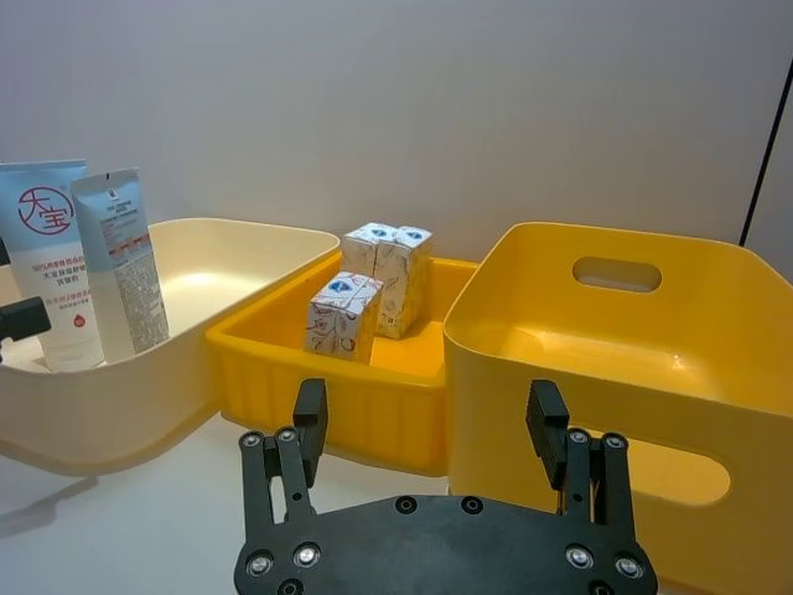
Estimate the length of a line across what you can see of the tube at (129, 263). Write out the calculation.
Actual size: about 5.1 cm
Endpoints: (88, 272), (154, 258)
Size in the image = sqrt((154 - 88)^2 + (272 - 258)^2) = 67 px
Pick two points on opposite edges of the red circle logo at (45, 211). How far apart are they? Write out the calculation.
Actual size: about 3.8 cm
Endpoints: (45, 187), (45, 234)
Size in the image = 234 - 187 = 47 px
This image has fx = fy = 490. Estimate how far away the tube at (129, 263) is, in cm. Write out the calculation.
Distance = focal length * actual size / size in the image = 490 * 5.1 / 67 = 37.3 cm
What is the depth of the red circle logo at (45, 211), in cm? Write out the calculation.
Distance = focal length * actual size / size in the image = 490 * 3.8 / 47 = 39.6 cm
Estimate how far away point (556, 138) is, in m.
0.453
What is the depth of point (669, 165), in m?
0.427
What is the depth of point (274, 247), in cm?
60.0
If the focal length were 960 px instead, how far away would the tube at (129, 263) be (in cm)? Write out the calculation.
Distance = focal length * actual size / size in the image = 960 * 5.1 / 67 = 73.1 cm
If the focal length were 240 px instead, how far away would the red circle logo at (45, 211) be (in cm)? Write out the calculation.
Distance = focal length * actual size / size in the image = 240 * 3.8 / 47 = 19.4 cm
